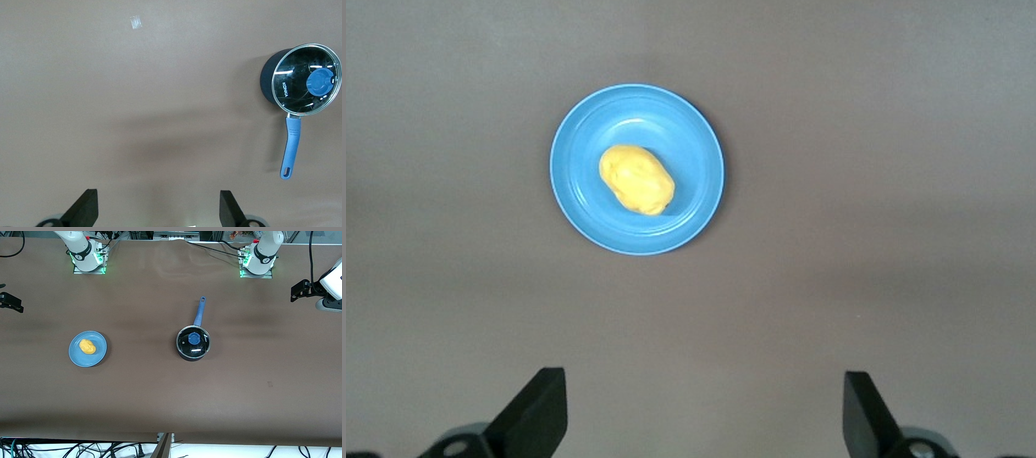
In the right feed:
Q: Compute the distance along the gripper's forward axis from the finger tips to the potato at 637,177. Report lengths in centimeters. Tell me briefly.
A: Close to 35.4 centimetres.
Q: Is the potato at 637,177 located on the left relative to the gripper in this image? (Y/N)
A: Y
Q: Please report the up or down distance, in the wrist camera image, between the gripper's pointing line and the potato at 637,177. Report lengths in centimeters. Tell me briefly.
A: Roughly 5.5 centimetres up.
